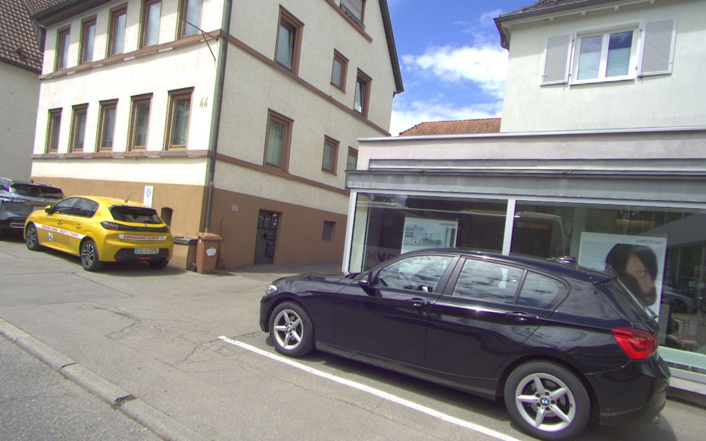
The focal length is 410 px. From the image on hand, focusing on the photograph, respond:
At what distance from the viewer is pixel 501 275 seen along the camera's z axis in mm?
4603

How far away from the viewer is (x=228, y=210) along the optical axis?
35.1 feet

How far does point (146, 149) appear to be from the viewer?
454 inches

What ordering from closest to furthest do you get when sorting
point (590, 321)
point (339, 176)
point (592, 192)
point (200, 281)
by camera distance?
point (590, 321)
point (592, 192)
point (200, 281)
point (339, 176)

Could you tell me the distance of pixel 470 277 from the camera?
4036mm

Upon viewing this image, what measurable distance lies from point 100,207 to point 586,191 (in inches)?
348

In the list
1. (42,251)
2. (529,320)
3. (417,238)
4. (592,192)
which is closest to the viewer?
(529,320)

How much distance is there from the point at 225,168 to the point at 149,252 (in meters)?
2.94

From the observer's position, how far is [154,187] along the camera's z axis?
36.6 feet

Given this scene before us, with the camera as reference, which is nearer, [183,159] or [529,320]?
[529,320]

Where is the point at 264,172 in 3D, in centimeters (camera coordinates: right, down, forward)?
(-253, -131, 1171)

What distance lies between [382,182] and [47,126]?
581 inches

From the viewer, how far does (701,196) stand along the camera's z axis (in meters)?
4.52

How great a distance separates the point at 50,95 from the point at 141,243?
34.6 feet

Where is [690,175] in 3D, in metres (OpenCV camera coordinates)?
(3.69, -0.47, 4.53)

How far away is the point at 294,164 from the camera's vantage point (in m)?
12.8

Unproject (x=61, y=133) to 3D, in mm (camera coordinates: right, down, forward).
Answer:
(-10270, -2927, 14483)

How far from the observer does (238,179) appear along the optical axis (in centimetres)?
1097

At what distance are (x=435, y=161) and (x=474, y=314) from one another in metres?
3.75

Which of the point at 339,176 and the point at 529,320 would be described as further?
the point at 339,176

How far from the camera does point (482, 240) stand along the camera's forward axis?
12013 millimetres

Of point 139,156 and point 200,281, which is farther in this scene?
point 139,156

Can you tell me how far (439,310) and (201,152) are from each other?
8220 mm
